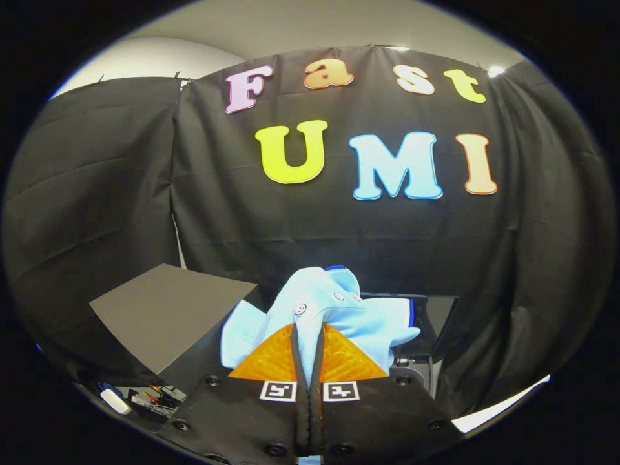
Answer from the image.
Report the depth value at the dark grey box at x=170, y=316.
roughly 30.0 centimeters
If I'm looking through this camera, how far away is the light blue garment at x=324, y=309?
roughly 13.5 centimeters
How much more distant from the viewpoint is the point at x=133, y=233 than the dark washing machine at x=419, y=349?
roughly 36.9 centimeters
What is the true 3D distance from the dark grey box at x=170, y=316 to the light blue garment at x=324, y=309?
roughly 33.7 centimeters
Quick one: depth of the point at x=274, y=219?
roughly 93.0 centimeters
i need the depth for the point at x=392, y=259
roughly 81.3 centimeters
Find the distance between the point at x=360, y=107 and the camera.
roughly 70.5 centimeters
